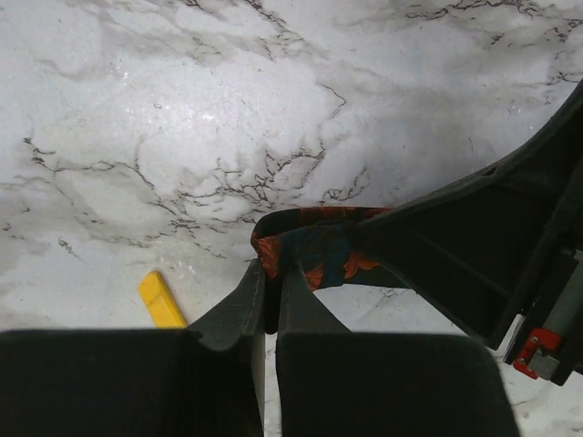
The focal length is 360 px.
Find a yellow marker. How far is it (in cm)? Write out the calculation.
Position in the image: (155, 293)
Edges: (147, 310), (172, 297)
Size in the image = sqrt((172 - 147)**2 + (310 - 297)**2) = 28 px
Physical size ~ 1.4 cm
Depth = focal length * physical size / size in the image = 360 * 1.4 / 28 = 18.0 cm
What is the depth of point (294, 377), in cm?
3.3
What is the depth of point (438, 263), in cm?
14.8
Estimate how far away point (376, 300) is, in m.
0.202
